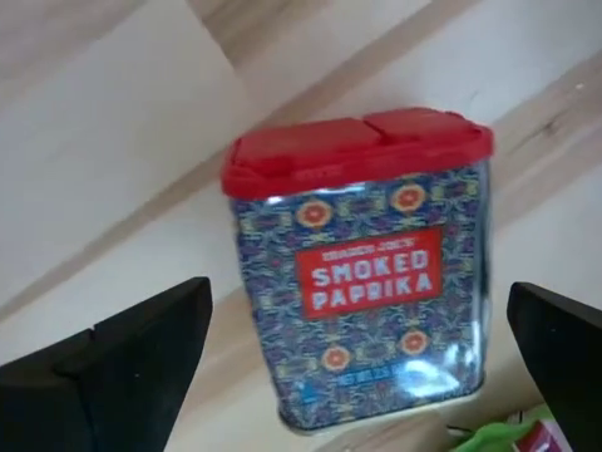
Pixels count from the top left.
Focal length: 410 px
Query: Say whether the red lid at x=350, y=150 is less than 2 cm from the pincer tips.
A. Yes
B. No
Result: B. No
